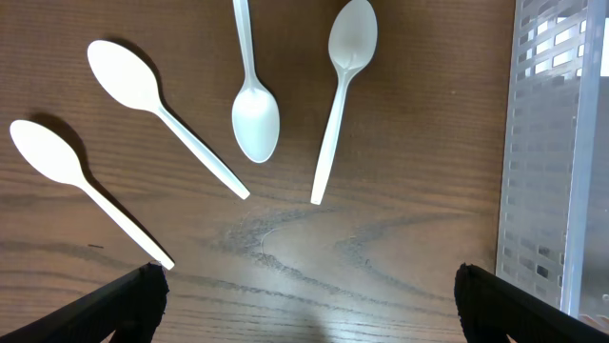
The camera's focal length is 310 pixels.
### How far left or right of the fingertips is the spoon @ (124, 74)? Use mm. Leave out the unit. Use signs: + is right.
-146

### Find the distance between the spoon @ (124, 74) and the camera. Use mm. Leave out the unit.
245

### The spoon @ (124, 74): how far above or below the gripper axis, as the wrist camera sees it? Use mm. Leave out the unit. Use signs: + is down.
-34

